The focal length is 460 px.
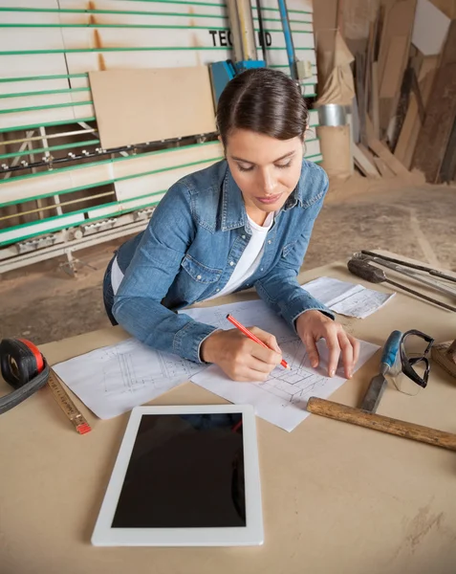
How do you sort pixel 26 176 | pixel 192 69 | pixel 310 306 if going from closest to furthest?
pixel 310 306 → pixel 26 176 → pixel 192 69

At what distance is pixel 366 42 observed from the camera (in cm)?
601

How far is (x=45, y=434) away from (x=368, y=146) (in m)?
6.02

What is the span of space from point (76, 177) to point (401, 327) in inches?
117

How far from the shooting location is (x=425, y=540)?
1.94 ft

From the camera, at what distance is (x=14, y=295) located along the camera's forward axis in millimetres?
3271

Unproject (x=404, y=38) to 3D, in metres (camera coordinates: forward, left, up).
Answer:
(5.84, -2.25, 3.16)

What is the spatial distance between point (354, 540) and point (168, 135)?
3725 mm

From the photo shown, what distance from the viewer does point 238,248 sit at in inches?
50.9

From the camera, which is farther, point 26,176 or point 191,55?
point 191,55

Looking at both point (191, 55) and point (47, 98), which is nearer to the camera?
point (47, 98)

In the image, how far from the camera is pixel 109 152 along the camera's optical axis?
11.7 ft

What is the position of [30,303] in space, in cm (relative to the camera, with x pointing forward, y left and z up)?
(312, 135, -11)

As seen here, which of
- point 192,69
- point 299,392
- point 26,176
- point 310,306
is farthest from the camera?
point 192,69

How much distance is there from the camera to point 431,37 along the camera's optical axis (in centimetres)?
572

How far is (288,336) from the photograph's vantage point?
3.66ft

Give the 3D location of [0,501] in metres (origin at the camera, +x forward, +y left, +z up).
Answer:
(0.68, 0.34, -0.32)

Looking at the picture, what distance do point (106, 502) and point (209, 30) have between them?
434 centimetres

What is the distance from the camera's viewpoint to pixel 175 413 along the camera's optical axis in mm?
830

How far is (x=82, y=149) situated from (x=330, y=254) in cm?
212

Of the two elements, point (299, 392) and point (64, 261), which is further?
point (64, 261)

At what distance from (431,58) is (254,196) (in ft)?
19.5

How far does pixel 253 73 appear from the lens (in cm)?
103
